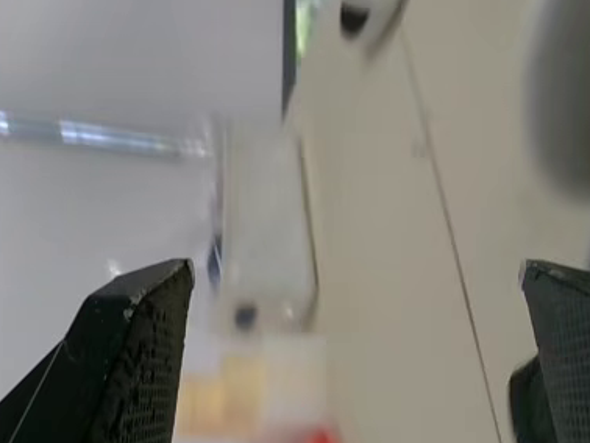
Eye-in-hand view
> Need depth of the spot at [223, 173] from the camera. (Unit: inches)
24.4
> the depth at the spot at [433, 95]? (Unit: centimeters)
36.9
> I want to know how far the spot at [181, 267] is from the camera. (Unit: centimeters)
9.7
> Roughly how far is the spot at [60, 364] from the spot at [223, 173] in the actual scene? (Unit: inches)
22.0
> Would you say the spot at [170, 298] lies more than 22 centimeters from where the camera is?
no
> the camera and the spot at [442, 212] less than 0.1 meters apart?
no
